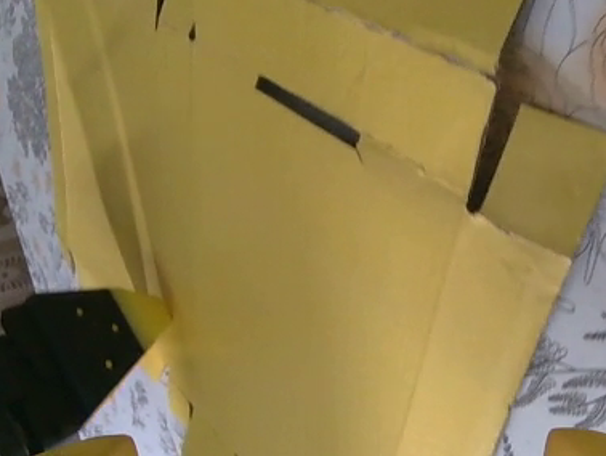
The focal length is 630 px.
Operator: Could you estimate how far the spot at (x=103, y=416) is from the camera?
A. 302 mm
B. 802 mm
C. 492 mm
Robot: C
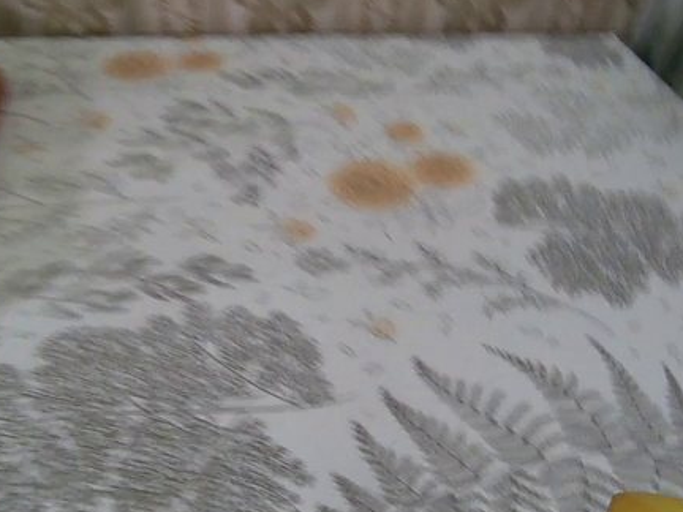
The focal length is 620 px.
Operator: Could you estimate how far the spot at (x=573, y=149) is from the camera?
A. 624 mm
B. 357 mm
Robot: B
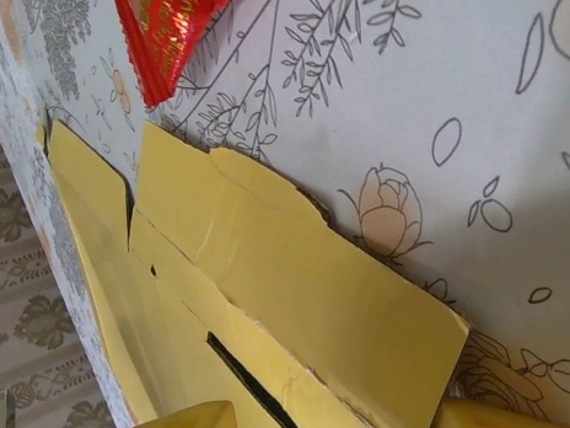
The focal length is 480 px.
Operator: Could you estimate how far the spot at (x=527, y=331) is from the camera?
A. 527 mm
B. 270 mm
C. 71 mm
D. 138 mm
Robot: C
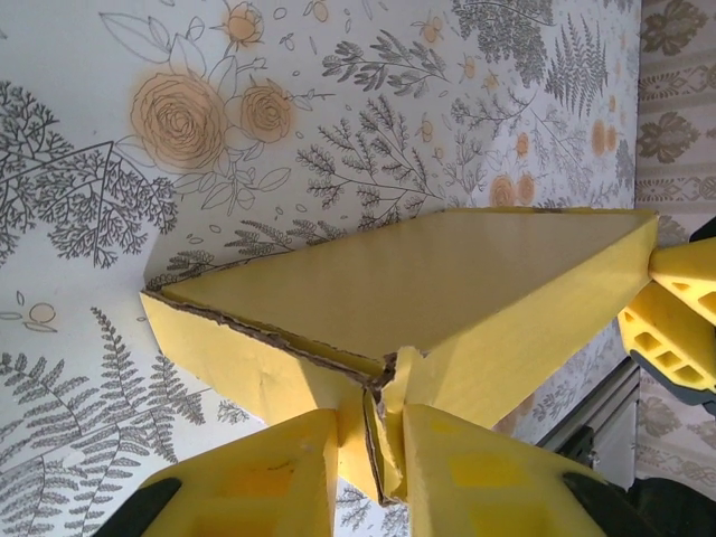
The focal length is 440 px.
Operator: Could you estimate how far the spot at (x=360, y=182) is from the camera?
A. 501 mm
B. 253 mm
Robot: B
